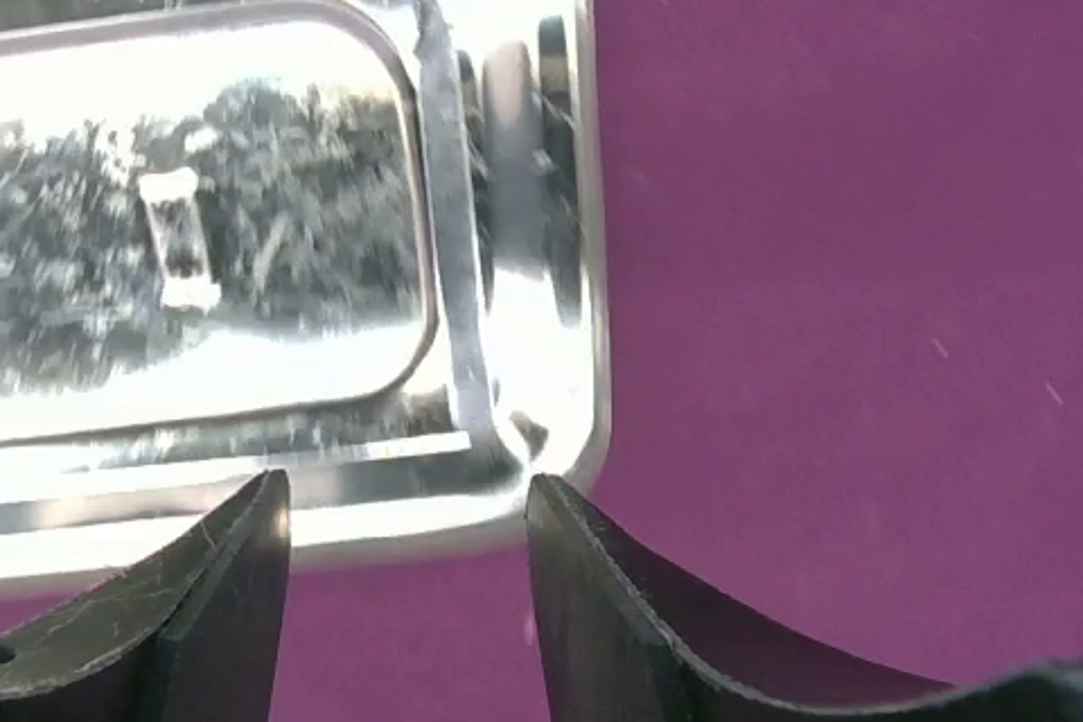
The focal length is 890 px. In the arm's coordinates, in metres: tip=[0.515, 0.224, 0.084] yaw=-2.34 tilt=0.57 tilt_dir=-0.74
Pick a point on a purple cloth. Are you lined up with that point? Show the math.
Purple cloth: pixel (860, 41)
Spot straight below the gripper: (413, 376)
Error right in the image: about 0.095 m
Error up in the image: about 0.077 m
Image right, in the arm's axes = (cos(yaw), sin(yaw)) = (cos(-2.34), sin(-2.34)) = (-0.696, -0.718)
Image up, in the arm's axes = (-sin(yaw), cos(yaw)) = (0.718, -0.696)
Move = error right * image right + error up * image up = 0.095 * (-0.696, -0.718) + 0.077 * (0.718, -0.696) = (-0.011, -0.122) m
New position = tip + move = (0.515, 0.224) + (-0.011, -0.122) = (0.504, 0.102) m
Distance to move = sqrt((-0.011)^2 + (-0.122)^2) = 0.122 m
Lined up (within 0.02 m)? 0.122 >= 0.02, so no
